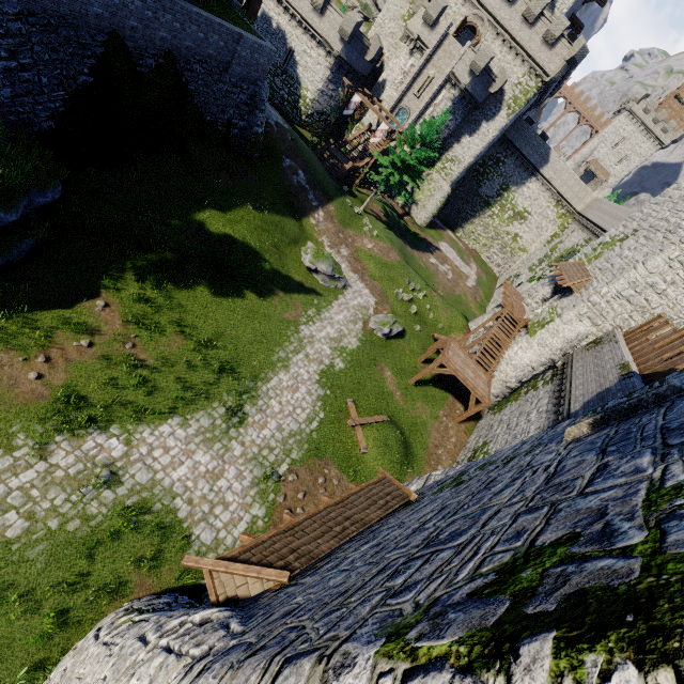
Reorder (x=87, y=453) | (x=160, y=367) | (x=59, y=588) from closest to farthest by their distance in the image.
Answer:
(x=59, y=588) < (x=87, y=453) < (x=160, y=367)

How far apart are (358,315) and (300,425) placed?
35.4ft

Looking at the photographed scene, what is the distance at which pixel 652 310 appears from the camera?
20031 mm

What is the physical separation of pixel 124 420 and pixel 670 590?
13.2 meters

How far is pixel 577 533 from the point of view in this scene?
231 centimetres

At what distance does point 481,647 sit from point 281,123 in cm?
3520

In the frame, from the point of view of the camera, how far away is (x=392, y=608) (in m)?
2.66

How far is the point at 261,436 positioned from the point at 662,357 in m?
17.6

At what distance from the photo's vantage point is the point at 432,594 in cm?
254

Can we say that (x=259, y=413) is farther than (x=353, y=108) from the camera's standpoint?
No

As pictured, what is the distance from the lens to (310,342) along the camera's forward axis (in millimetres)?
19391

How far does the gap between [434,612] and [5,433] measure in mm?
12161

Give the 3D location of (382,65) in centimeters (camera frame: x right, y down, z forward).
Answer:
(492, -3390, 4197)

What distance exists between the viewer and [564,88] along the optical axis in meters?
70.1

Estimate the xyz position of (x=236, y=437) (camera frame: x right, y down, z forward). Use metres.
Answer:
(-4.12, 3.74, 13.38)

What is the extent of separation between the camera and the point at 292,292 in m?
21.1

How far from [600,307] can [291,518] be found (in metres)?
22.2

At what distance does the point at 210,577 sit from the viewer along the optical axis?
6418mm

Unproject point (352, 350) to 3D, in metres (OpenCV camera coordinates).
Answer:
(0.63, 0.50, 21.23)

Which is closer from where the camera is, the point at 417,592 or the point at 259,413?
the point at 417,592

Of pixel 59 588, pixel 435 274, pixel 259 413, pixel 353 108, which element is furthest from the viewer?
pixel 435 274

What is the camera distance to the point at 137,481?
10570 millimetres

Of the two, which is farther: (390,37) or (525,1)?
(390,37)
